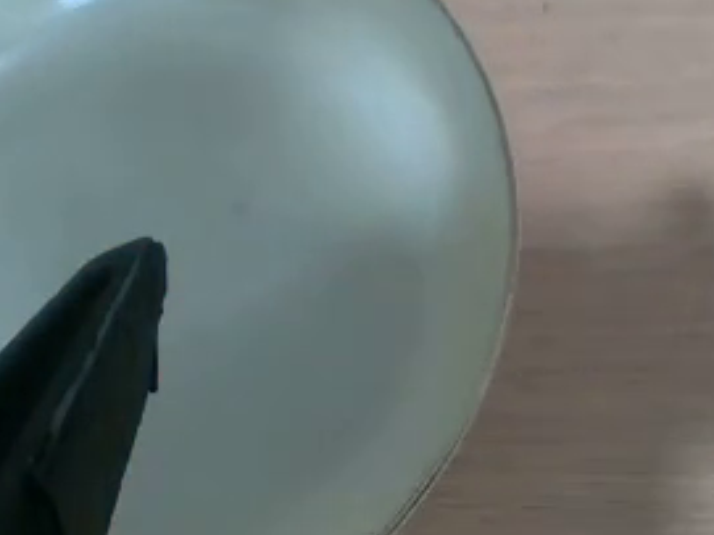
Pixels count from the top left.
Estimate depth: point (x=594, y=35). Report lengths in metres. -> 0.202 metres
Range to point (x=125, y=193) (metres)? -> 0.202 metres
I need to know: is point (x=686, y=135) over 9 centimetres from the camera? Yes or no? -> yes
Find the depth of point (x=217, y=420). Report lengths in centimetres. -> 17.9 centimetres
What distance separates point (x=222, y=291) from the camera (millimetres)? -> 191 millimetres
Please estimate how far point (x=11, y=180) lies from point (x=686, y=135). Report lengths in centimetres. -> 15.4 centimetres
